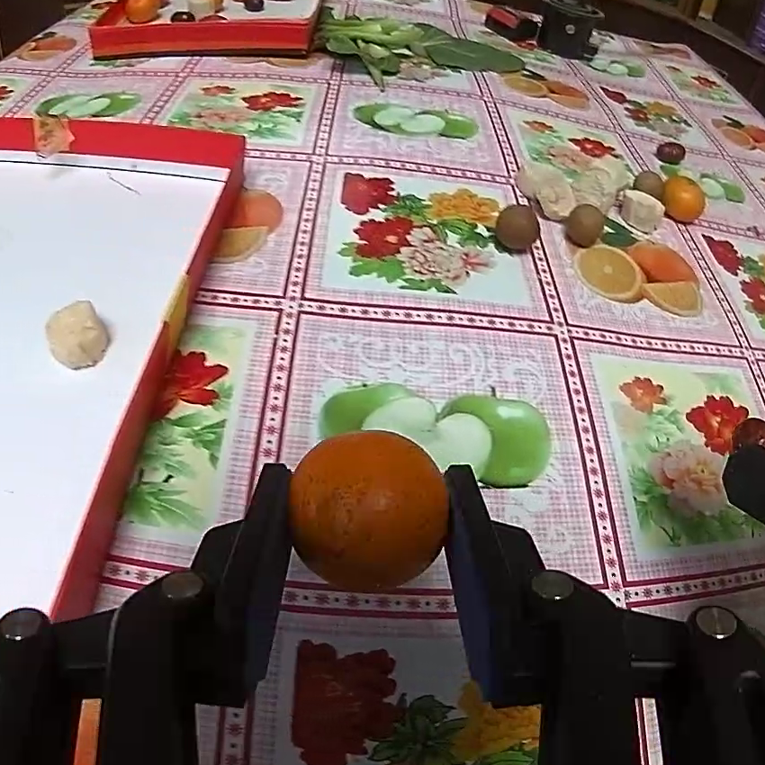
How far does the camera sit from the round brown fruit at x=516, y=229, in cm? About 26.8 cm.
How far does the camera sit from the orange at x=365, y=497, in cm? About 9.9 cm.
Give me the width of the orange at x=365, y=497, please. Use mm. 31 mm, roughly.
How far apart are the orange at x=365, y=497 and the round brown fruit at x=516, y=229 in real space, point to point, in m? ~0.203 m
